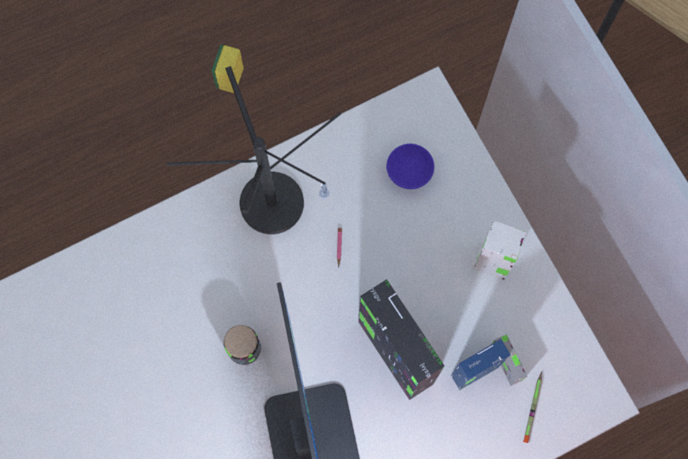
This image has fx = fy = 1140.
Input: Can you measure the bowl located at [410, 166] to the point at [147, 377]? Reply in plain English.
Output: Straight-line distance, the bowl located at [410, 166] to the point at [147, 377]: 71 cm.
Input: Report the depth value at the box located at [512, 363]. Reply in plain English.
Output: The box located at [512, 363] has a depth from the camera of 228 cm.
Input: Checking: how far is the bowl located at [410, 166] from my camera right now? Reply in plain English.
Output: The estimated depth of the bowl located at [410, 166] from the camera is 246 cm.
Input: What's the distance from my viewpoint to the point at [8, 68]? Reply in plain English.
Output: The depth at the point at [8, 68] is 353 cm.
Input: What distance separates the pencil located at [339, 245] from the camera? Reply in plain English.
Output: In camera coordinates, the pencil located at [339, 245] has a depth of 241 cm.
